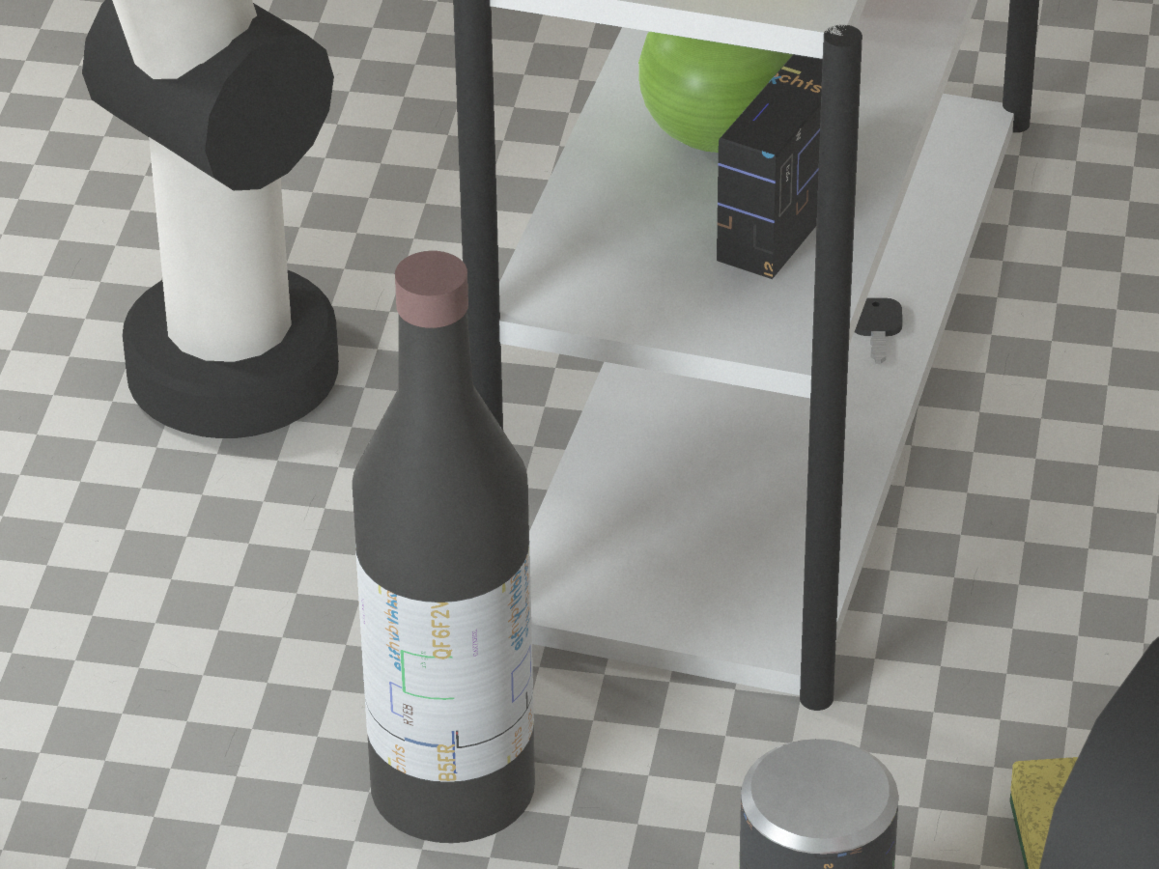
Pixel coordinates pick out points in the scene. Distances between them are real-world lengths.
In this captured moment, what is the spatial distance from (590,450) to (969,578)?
0.661 ft

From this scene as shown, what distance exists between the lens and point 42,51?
233.0cm

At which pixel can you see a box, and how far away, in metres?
(771, 171), 1.813 metres

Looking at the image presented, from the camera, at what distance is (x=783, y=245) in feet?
6.072

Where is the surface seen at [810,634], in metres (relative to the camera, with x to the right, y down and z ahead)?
(0.107, 0.093, 1.892)

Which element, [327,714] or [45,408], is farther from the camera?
[45,408]

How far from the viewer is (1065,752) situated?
1.900m

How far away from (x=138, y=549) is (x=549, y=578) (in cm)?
20.6

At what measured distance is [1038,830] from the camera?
1827 mm

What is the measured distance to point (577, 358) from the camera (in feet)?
6.953

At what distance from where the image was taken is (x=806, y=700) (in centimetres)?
192.1

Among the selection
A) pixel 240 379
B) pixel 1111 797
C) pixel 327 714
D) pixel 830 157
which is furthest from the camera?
pixel 240 379

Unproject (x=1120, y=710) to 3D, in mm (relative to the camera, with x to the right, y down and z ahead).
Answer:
(123, 63, 933)

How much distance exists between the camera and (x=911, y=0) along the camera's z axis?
2018 mm

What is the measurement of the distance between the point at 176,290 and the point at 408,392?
35.5 cm

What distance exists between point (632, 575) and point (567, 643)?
0.164ft

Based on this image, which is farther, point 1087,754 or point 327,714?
point 327,714

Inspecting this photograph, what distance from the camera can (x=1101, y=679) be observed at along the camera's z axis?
1937mm
